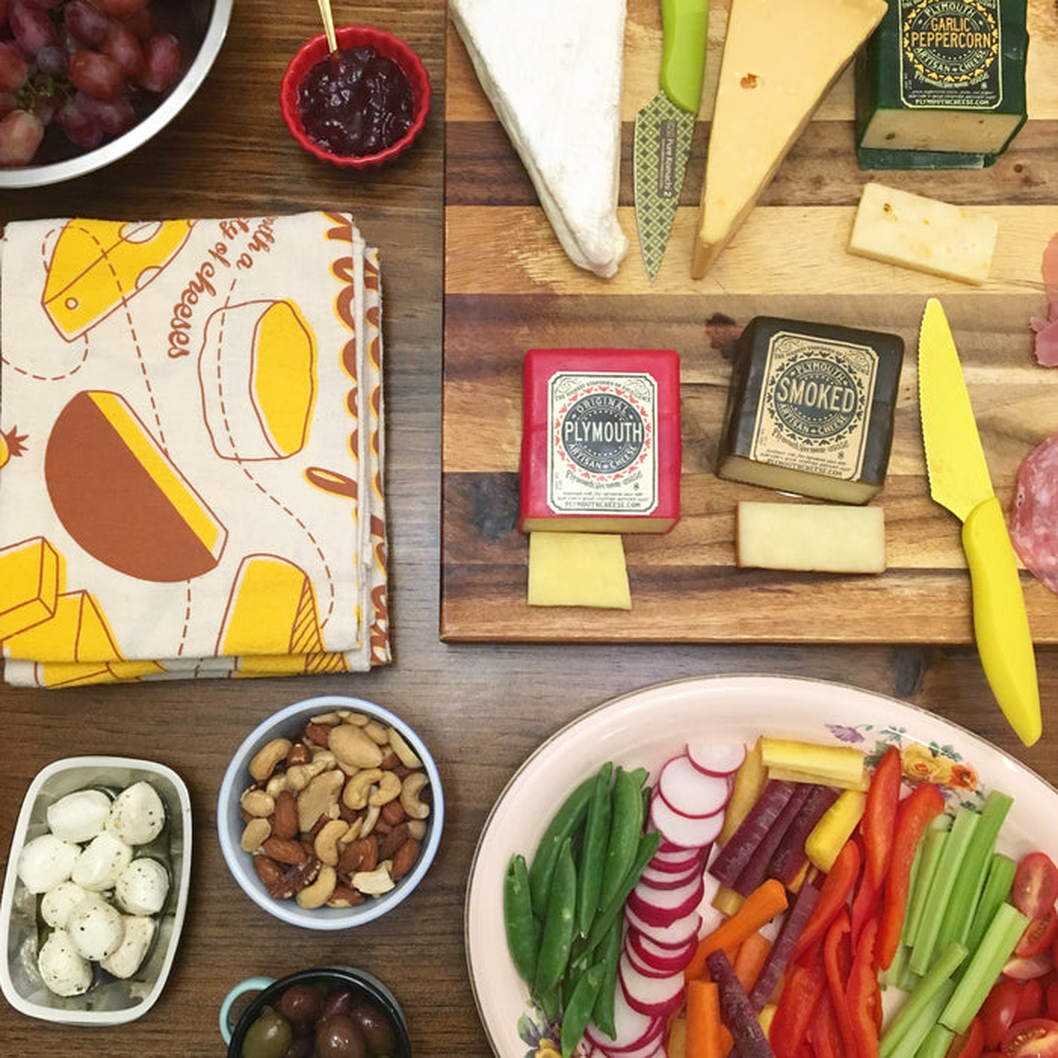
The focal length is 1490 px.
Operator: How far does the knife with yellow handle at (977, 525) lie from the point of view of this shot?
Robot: Roughly 0.693m from the viewpoint.
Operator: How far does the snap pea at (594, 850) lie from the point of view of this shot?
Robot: Roughly 0.687m from the viewpoint.
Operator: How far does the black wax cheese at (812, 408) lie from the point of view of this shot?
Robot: Roughly 0.676m from the viewpoint.
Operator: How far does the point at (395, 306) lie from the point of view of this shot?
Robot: Roughly 0.736m from the viewpoint.
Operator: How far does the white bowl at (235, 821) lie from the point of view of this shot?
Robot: Roughly 0.674m from the viewpoint.
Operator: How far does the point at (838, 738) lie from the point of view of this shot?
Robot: Roughly 0.696m from the viewpoint.
